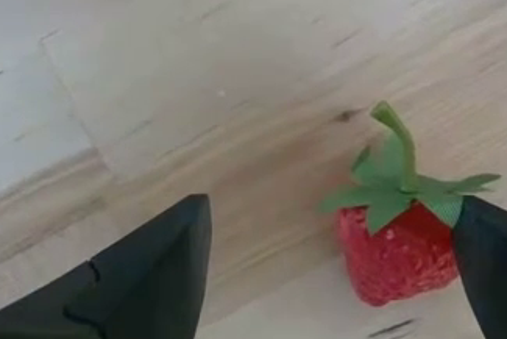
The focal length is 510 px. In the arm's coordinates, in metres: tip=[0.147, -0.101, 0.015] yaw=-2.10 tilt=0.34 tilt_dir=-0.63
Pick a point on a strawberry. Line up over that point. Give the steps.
Strawberry: at (398, 210)
Where the gripper would land: (332, 198)
Error right in the image ≈ 0.015 m
Error up in the image ≈ -0.002 m
Image right, in the arm's axes = (cos(yaw), sin(yaw)) = (cos(-2.10), sin(-2.10)) = (-0.505, -0.863)
Image up, in the arm's axes = (-sin(yaw), cos(yaw)) = (0.863, -0.505)
Move = error right × image right + error up × image up = 0.015 × (-0.505, -0.863) + (-0.002) × (0.863, -0.505) = (-0.009, -0.012) m
Target = tip + move = (0.147, -0.101) + (-0.009, -0.012) = (0.138, -0.113) m
Distance to move = √((-0.009)² + (-0.012)²) = 0.015 m
Lined up before the move (within 0.02 m)? 0.015 < 0.02, so yes
